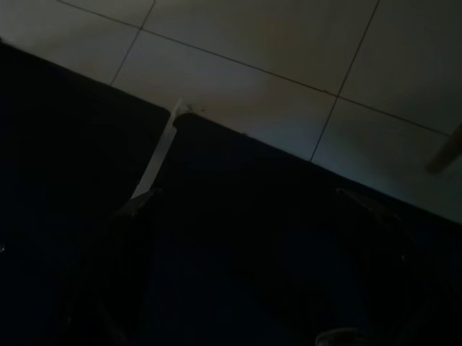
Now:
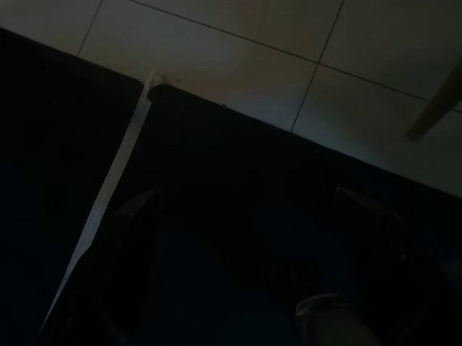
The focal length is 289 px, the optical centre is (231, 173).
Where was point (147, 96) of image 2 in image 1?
[173, 124]
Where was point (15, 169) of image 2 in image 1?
[46, 189]
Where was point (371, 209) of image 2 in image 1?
on the gripper
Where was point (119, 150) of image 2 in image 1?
[144, 174]
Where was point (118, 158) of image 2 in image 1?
[142, 182]
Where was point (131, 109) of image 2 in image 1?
[158, 135]
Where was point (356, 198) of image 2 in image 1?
on the gripper
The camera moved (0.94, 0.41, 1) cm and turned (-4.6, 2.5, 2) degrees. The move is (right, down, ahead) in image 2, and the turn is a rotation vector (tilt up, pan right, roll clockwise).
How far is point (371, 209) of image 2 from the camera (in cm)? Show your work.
Same point in image 1: it moves with the camera, so can't triangulate
Depth: about 8.2 cm
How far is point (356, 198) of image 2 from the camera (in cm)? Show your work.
Same point in image 1: it moves with the camera, so can't triangulate
Depth: about 9.0 cm
